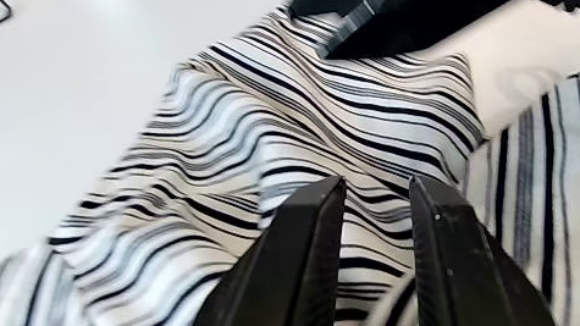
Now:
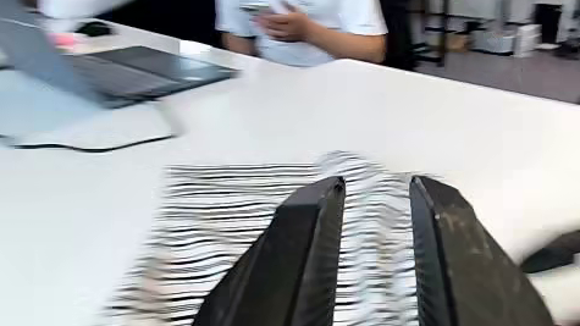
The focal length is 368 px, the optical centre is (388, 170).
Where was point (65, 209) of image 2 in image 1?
out of view
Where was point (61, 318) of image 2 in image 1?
out of view
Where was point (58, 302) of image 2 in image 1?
out of view
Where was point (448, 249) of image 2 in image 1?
on the gripper
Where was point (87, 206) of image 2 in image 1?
out of view
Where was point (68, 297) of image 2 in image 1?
out of view
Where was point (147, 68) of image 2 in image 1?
out of view
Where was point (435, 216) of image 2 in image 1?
on the gripper
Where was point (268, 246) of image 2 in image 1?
on the gripper
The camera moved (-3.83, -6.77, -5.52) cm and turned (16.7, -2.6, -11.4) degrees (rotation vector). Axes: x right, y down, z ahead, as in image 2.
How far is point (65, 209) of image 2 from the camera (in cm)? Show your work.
Match in image 1: out of view, so can't triangulate
Depth ≈ 34.6 cm
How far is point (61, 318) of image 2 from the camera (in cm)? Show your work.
Match in image 1: out of view, so can't triangulate
Depth ≈ 24.7 cm
